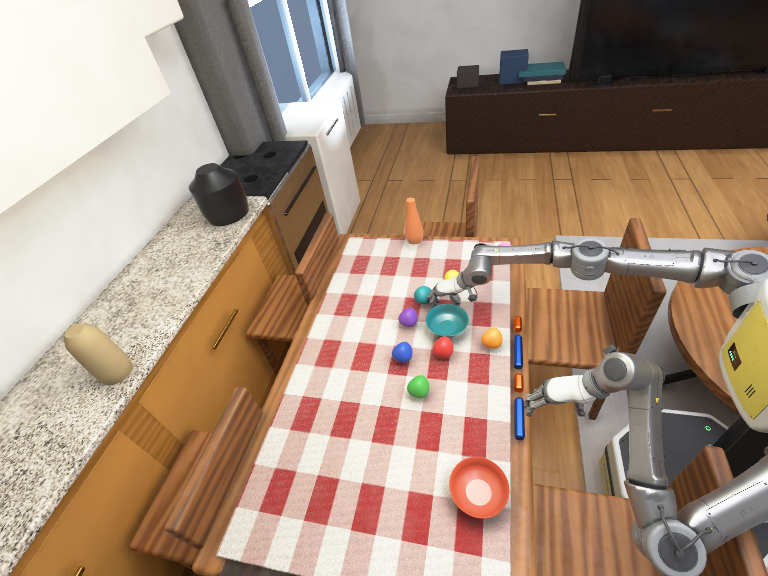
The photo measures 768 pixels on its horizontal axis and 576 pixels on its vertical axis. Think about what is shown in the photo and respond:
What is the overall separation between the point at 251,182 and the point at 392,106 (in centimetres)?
281.5

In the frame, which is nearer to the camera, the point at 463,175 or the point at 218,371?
the point at 218,371

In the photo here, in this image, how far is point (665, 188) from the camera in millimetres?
3119

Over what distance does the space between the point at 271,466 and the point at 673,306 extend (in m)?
1.746

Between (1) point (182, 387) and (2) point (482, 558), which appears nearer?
(2) point (482, 558)

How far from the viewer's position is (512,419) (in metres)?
1.229

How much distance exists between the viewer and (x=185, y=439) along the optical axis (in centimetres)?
163.5

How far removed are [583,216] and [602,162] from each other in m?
0.808

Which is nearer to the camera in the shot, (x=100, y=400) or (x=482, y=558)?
(x=482, y=558)

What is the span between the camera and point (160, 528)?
4.559 ft

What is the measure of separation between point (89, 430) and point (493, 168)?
336.3 centimetres

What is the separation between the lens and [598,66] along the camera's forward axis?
3.208 metres

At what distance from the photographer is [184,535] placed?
1.017 metres

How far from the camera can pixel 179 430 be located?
5.247 ft

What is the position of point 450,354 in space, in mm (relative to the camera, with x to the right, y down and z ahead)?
(220, 220, 1373)

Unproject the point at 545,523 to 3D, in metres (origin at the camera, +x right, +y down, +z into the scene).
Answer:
(0.489, 0.713, 1.255)

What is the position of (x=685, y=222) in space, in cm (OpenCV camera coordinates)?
(205.6, -44.7, 282.5)

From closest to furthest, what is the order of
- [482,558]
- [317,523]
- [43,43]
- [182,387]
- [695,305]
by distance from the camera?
[482,558], [317,523], [43,43], [182,387], [695,305]

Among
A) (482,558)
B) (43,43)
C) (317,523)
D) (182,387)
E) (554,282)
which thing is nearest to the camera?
(482,558)

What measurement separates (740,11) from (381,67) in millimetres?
2853

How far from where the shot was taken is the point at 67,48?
1.227 m

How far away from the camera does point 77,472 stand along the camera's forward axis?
1.163 m

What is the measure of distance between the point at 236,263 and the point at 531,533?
5.057 ft
